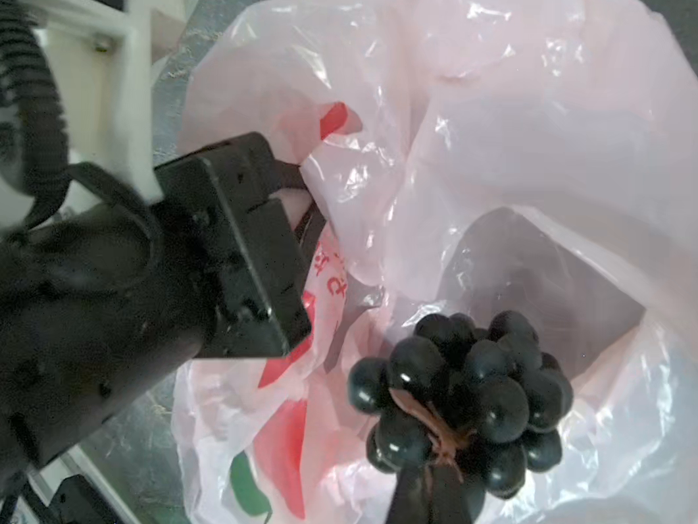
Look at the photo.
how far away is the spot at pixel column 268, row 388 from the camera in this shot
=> Seen from the camera, the spot at pixel column 268, row 388 lies at a depth of 20.1cm.
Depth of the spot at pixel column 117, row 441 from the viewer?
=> From the look of it, the spot at pixel column 117, row 441 is 40.5cm from the camera.
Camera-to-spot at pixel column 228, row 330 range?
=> The depth of the spot at pixel column 228, row 330 is 16.3cm.
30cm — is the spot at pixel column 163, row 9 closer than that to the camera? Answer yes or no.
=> yes
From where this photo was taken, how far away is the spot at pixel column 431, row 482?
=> From the viewpoint of this photo, the spot at pixel column 431, row 482 is 8.6cm away.
